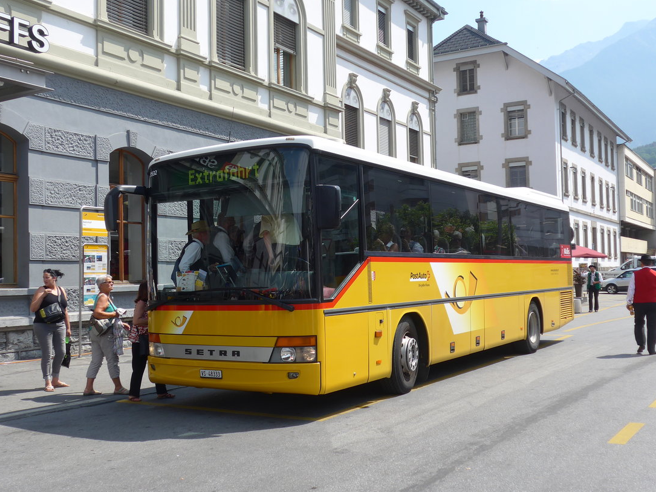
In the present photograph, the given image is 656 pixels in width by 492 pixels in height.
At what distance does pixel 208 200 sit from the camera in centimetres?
809

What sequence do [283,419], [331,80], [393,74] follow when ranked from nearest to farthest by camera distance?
[283,419]
[331,80]
[393,74]

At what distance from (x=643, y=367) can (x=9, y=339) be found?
10.2 m

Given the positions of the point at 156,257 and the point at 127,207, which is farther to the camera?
the point at 127,207

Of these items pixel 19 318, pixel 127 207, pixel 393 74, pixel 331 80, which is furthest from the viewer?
pixel 393 74

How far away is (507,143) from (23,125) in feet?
120

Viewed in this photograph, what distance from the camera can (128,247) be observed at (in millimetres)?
15137

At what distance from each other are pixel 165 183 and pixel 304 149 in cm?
190

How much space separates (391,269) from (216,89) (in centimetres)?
951

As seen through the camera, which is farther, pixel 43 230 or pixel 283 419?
pixel 43 230

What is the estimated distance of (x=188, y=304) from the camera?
803 centimetres

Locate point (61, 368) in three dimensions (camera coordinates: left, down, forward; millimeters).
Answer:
(4384, 2018, 11960)

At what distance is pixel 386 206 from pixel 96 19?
8.07 metres

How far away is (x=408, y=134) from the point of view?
2699cm

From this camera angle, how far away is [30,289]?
1253 cm

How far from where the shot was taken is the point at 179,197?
8.40m

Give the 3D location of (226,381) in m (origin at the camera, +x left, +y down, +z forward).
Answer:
(1.08, 1.44, 7.74)

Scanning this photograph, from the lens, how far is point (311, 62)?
20.4 metres

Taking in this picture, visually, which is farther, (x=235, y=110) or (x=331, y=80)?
(x=331, y=80)

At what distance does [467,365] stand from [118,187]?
6.60 metres

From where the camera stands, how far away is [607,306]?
101 feet

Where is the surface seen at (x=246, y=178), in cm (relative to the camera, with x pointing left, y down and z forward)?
(88, -73, 785)

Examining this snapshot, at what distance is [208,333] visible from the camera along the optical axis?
7877mm
